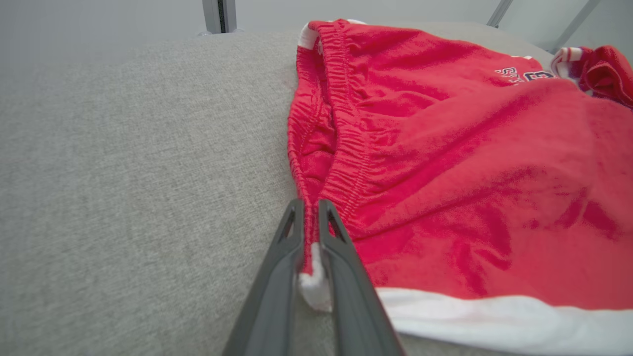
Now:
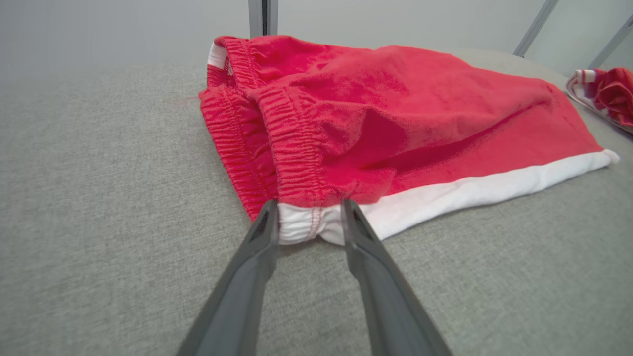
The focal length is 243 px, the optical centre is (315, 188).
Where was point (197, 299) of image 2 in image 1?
out of view
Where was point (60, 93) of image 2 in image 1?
out of view
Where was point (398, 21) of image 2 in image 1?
out of view
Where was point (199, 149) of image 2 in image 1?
[116, 189]
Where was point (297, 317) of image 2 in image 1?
out of view
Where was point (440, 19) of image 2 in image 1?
out of view
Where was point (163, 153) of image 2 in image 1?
[67, 201]
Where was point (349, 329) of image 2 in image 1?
out of view
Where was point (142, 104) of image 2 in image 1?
[45, 123]
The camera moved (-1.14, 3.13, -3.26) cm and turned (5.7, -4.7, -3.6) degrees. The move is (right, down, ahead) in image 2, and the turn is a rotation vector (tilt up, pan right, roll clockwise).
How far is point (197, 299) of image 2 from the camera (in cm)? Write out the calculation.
Match in image 1: out of view, so can't triangulate
Estimated depth ≈ 9.7 cm
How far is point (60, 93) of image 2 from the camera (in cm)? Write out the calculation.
Match in image 1: out of view, so can't triangulate
Estimated depth ≈ 19.0 cm
